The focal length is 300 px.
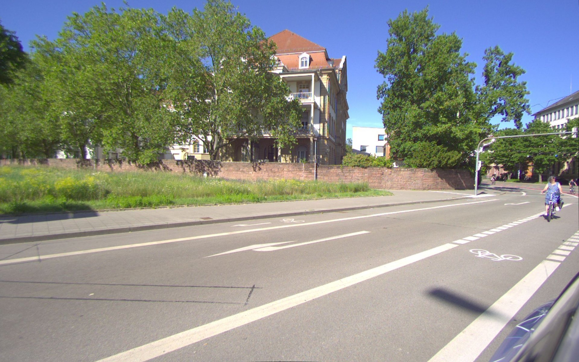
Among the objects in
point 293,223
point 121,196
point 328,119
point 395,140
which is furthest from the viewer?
point 395,140

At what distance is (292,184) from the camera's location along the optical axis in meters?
19.4

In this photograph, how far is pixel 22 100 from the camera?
33870 mm

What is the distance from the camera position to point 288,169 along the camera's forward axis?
30409mm

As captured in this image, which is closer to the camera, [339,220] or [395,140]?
[339,220]

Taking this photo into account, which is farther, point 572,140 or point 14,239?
point 572,140

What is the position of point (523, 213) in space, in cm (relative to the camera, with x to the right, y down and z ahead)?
(1071, 153, 1345)

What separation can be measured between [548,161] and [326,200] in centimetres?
8356

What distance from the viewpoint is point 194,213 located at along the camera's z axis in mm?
10504

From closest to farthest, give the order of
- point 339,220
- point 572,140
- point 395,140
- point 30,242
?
point 30,242 < point 339,220 < point 395,140 < point 572,140

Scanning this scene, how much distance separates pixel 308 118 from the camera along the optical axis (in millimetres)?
42800

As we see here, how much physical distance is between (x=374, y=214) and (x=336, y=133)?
4216 cm

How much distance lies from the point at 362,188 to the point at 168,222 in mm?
16359

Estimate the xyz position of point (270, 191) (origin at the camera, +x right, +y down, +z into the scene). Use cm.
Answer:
(-85, 78, 1703)

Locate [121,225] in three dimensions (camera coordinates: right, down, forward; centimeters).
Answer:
(-440, 124, 803)

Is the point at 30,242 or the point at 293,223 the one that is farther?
the point at 293,223

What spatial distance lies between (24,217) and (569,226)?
1664 centimetres

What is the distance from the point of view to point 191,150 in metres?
69.1

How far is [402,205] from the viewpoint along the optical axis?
16451mm

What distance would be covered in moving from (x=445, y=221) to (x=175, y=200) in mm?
10360

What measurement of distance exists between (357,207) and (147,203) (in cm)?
927

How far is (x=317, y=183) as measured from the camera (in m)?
20.2

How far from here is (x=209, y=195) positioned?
14.6m
